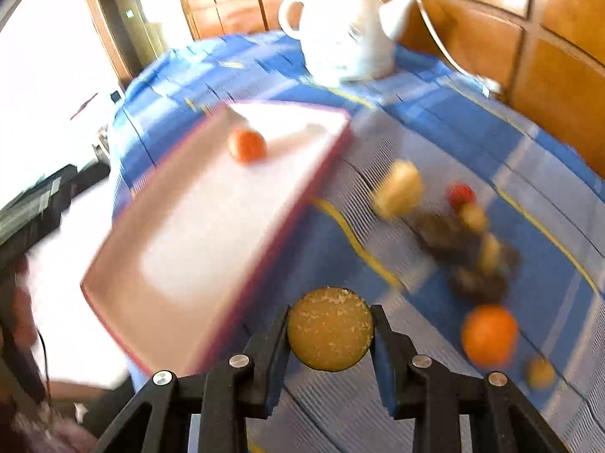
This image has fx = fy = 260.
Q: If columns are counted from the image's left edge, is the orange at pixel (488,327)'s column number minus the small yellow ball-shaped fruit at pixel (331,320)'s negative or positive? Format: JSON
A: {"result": "positive"}
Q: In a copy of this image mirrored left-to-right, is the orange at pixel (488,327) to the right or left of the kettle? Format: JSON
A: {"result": "left"}
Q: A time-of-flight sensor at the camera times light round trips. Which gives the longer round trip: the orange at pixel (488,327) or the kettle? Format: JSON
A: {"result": "the kettle"}
